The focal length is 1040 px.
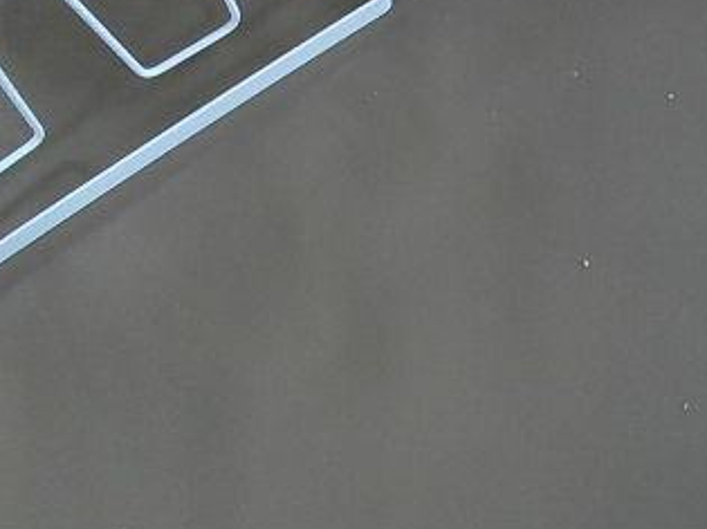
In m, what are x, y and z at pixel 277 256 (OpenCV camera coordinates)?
(-0.029, -0.003, 0.406)

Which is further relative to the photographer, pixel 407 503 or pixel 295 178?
pixel 295 178

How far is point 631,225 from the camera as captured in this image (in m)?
0.399

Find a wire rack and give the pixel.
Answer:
(43, 41)

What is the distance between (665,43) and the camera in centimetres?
41.3

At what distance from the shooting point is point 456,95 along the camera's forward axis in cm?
41.5

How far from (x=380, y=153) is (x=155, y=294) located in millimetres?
101

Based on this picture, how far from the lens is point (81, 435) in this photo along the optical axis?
39.7cm

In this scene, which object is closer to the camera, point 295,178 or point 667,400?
point 667,400

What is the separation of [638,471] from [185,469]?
16.8cm

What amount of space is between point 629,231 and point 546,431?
8.4cm

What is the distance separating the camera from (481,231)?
1.320 feet

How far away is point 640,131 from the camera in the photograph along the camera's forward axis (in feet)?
1.333

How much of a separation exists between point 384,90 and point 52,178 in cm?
13.3

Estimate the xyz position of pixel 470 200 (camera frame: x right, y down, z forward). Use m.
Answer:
(0.045, -0.025, 0.405)

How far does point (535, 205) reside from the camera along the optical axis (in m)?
0.403

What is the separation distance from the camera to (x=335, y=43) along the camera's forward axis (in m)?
0.423
